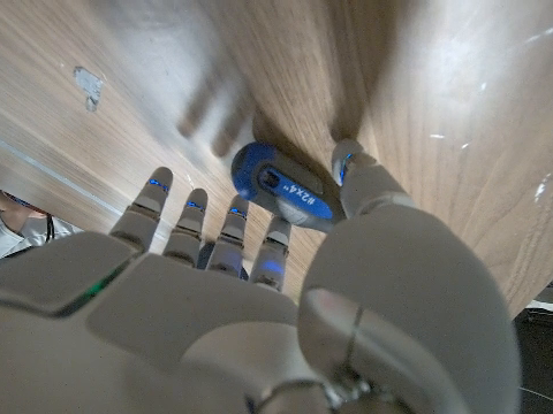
In camera coordinates, point column 131, row 196 has a depth of two hundred ninety-seven millimetres.
The segment joining point column 29, row 105 and point column 31, row 197 has a length of three hundred twenty-nine millimetres.
In this image, the depth of point column 381, row 22 is roughly ninety-two millimetres.
As the crow flies, point column 131, row 196 to point column 381, row 22 is two hundred ninety-five millimetres.
Comparing point column 521, row 87 and point column 78, row 181, the more distant object is point column 78, row 181.
Relative to the camera, point column 31, row 197 sits at a depth of four hundred twenty-three millimetres.
Comparing point column 300, row 168 with point column 29, row 105, the nearer to the camera is point column 300, row 168.
